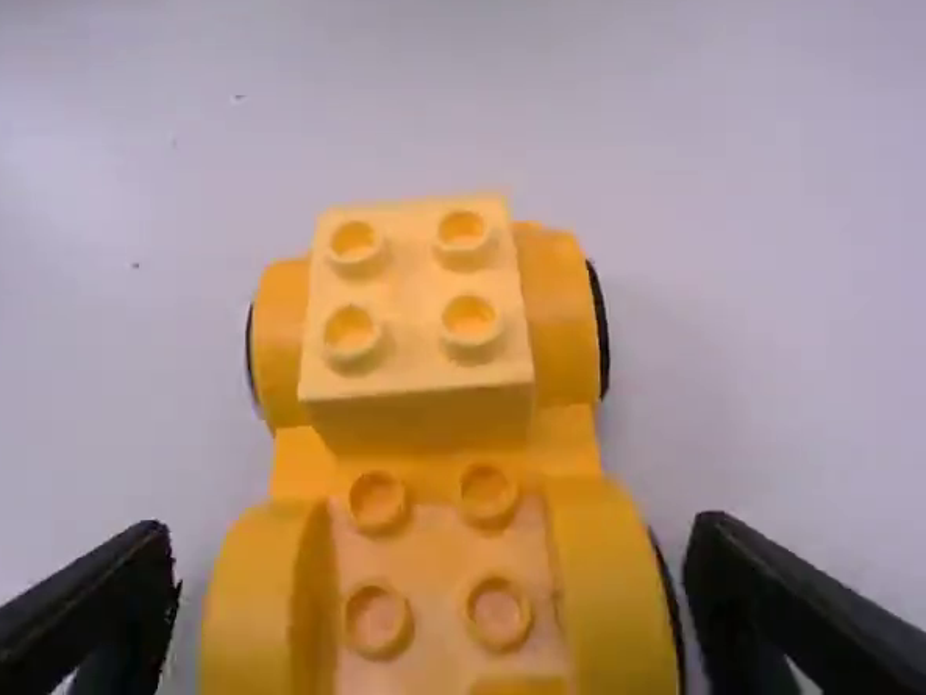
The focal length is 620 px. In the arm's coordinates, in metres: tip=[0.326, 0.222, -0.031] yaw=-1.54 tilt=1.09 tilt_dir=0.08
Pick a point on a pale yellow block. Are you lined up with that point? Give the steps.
Pale yellow block: at (419, 295)
Where the gripper would land if lowered vertically: (432, 551)
Offset right in the picture ~ 0.001 m
Offset up in the picture ~ 0.027 m
Picture right, in the arm's axes = (cos(yaw), sin(yaw)) = (cos(-1.54), sin(-1.54)) = (0.031, -1.000)
Picture up, in the arm's axes = (-sin(yaw), cos(yaw)) = (1.000, 0.031)
Move = offset right * picture right + offset up * picture up = 0.001 * (0.031, -1.000) + 0.027 * (1.000, 0.031) = (0.027, 0.000) m
Target = tip + move = (0.326, 0.222) + (0.027, 0.000) = (0.353, 0.222) m
Length of the move = sqrt(0.027**2 + 0.000**2) = 0.027 m
Lined up (within 0.02 m)? 0.027 >= 0.02, so no
